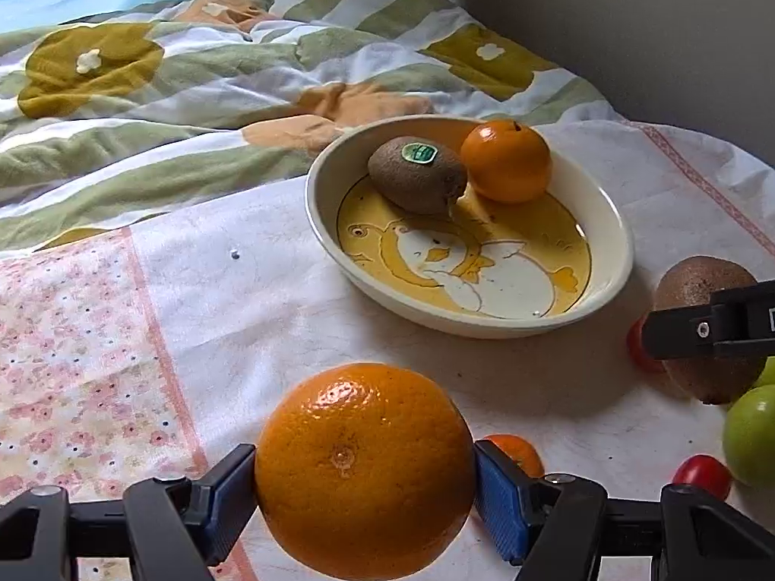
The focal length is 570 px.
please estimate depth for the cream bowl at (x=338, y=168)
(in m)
Roughly 0.353 meters from the viewpoint.

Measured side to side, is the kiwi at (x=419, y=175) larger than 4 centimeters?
Yes

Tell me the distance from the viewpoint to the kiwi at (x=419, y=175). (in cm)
About 33.1 centimeters from the camera.

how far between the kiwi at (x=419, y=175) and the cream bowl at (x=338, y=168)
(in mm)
Approximately 55 millimeters.

